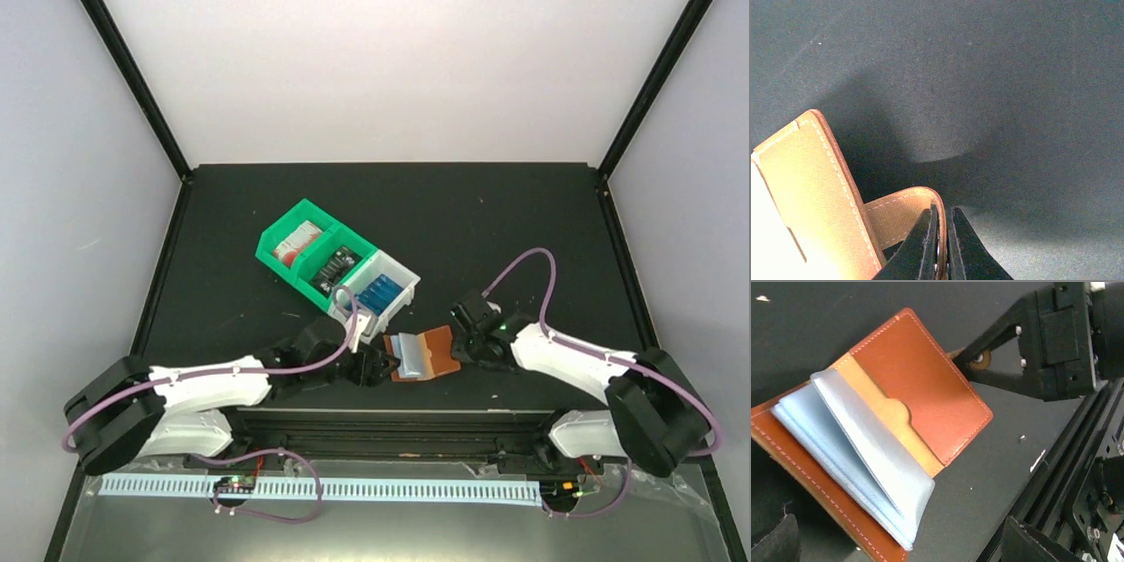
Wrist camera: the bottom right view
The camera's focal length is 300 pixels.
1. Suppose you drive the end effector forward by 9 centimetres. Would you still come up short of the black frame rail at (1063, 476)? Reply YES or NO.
YES.
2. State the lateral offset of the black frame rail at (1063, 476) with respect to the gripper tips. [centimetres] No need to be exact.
18 centimetres right.
